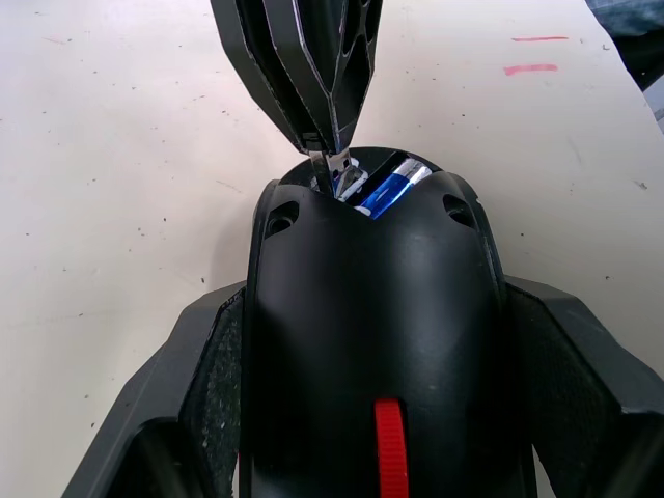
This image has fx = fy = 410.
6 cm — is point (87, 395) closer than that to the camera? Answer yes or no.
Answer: No.
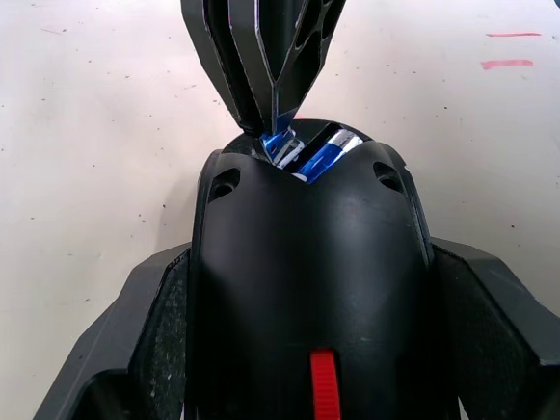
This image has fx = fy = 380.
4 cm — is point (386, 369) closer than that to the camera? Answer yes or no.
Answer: No.
